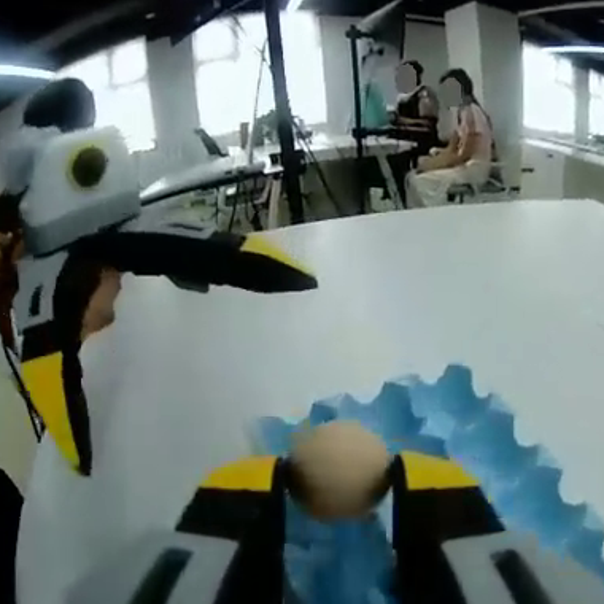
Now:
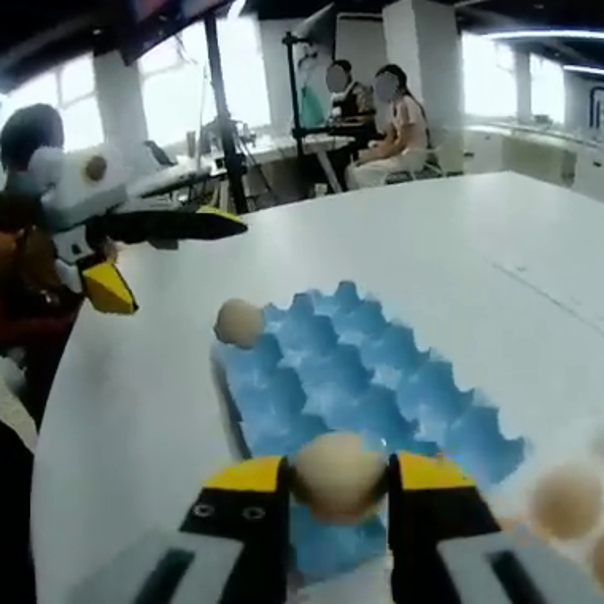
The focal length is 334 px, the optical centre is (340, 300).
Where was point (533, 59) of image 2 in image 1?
[592, 76]
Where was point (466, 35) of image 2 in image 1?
[528, 46]
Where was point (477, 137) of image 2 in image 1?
[539, 153]
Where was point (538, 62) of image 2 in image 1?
[596, 80]
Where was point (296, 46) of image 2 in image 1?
[360, 41]
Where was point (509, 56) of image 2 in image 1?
[569, 71]
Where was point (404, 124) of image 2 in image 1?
[469, 133]
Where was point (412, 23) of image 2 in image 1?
[475, 29]
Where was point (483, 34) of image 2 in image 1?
[545, 46]
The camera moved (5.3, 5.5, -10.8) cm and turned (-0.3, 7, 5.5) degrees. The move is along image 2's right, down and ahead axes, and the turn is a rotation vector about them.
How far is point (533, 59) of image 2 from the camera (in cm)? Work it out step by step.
Match in image 1: (592, 76)
Lens distortion: too large to triangulate
Depth by eye ≈ 424.5 cm
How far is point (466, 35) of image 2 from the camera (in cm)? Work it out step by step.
Match in image 1: (528, 46)
Lens distortion: too large to triangulate
Depth by eye ≈ 377.5 cm
